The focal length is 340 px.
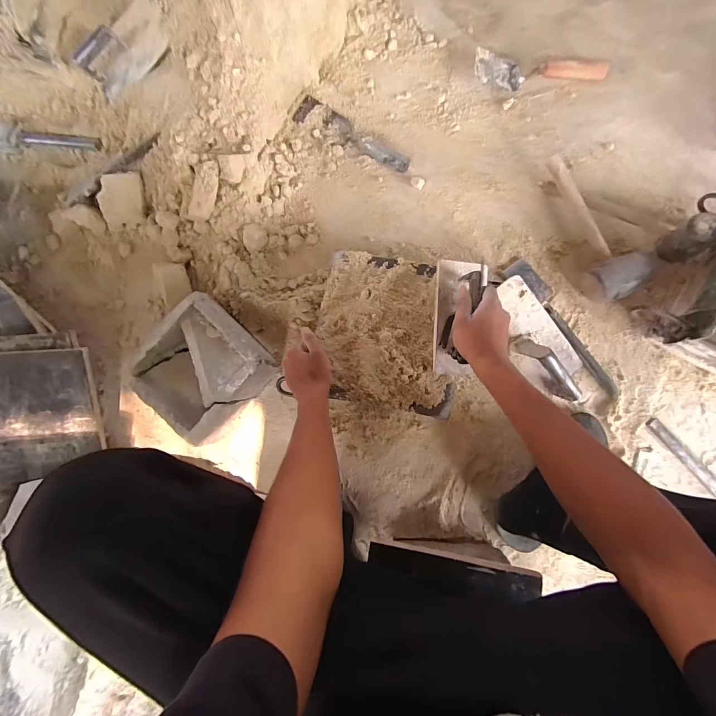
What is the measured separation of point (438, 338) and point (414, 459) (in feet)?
0.86

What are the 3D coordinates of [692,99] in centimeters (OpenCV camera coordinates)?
(63.4, -48.9, 65.2)

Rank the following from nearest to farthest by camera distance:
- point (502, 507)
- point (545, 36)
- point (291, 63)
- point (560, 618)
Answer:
1. point (560, 618)
2. point (502, 507)
3. point (291, 63)
4. point (545, 36)

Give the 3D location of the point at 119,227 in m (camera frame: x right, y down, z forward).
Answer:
(-0.506, -0.276, 0.731)

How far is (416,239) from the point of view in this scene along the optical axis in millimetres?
690

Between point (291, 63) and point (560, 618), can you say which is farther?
point (291, 63)

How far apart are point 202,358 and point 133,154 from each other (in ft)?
1.49

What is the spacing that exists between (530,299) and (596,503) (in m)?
0.39

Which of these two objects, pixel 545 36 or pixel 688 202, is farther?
pixel 545 36

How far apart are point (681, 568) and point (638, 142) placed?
2.503 feet

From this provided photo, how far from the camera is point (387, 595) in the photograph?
457 millimetres

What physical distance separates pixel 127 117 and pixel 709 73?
113.5 cm

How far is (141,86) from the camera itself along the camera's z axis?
0.70 m

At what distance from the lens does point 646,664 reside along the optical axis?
1.034ft

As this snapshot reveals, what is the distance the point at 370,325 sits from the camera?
1.813 feet

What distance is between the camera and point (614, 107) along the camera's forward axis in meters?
0.67

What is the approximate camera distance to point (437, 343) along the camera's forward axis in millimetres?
533

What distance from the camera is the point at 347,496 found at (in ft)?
2.18

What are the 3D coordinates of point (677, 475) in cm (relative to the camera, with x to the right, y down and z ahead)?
(58.1, 21.3, 62.6)

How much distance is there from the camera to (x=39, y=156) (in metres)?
0.78

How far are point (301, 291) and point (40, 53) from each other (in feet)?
2.43

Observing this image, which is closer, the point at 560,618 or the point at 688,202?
the point at 560,618

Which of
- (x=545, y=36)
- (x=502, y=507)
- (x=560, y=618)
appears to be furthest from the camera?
(x=545, y=36)
